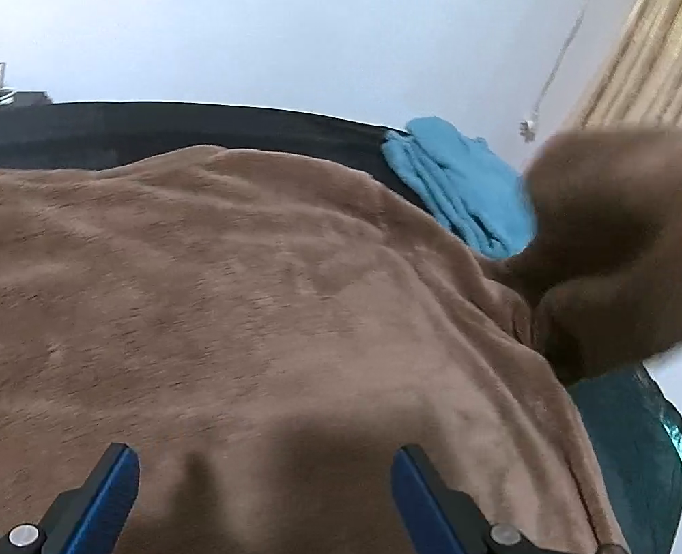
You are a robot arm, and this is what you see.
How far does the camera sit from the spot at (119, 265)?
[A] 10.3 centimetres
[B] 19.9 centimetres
B

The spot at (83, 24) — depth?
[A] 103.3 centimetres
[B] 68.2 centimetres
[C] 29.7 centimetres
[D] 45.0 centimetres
B

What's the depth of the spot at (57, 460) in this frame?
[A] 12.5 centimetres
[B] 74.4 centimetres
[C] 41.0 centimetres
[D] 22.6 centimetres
A

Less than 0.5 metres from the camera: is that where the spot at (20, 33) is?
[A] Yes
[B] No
B

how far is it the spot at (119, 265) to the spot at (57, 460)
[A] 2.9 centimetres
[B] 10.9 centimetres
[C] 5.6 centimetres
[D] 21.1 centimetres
B

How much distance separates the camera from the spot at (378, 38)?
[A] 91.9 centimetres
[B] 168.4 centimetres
A

